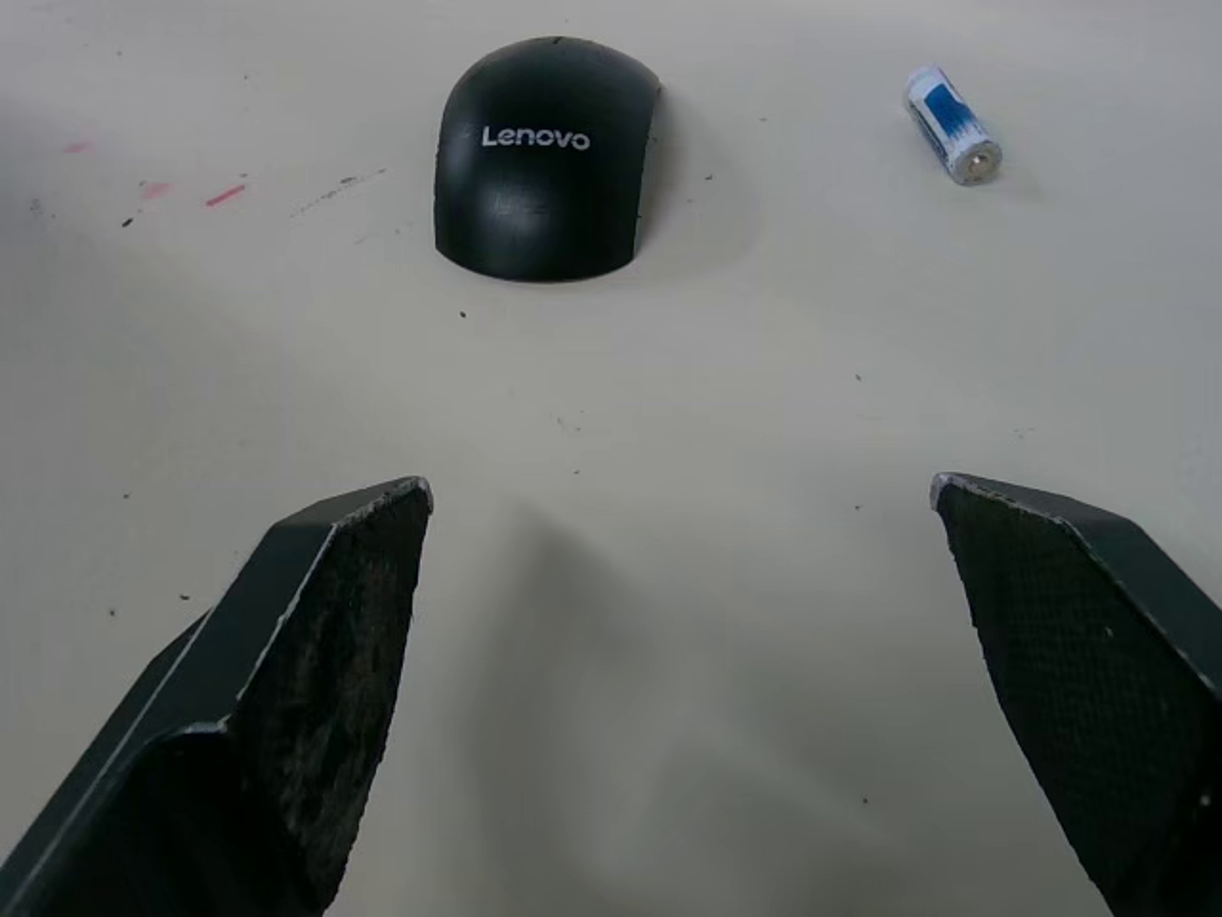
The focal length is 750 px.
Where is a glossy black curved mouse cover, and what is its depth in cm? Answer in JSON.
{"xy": [545, 125], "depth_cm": 17.7}
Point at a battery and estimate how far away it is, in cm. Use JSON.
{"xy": [969, 153], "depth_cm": 20.6}
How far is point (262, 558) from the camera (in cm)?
6.8
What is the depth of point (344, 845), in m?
0.071
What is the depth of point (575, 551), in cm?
13.1
